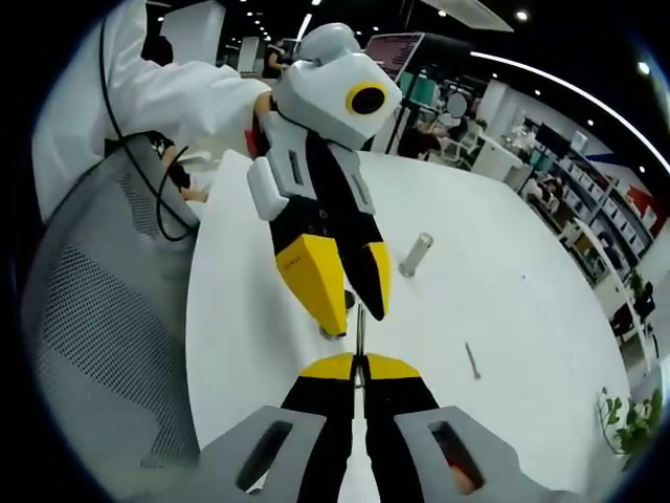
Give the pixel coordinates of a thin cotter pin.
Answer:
[359, 330]

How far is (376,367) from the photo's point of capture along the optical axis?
0.095 meters

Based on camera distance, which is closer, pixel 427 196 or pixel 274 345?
pixel 274 345

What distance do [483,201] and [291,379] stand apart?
67.2 centimetres

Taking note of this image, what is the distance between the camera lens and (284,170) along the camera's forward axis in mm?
106

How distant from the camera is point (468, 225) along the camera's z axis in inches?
17.49

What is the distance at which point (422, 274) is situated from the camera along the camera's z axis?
1.014 ft

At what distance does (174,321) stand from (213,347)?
0.081 metres

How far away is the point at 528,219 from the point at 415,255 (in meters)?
0.713

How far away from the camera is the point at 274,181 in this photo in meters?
0.105

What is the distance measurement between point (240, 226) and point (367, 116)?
0.237m

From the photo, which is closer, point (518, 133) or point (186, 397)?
point (186, 397)

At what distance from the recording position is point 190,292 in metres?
0.207

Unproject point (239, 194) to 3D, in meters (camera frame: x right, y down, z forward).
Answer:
(-0.185, -0.109, 0.339)

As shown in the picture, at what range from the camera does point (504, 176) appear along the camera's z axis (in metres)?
2.695

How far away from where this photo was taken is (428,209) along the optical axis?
0.443 m

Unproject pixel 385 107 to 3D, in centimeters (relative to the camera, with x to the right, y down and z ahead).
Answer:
(2.6, -10.2, 12.6)

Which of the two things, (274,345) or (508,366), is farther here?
(508,366)
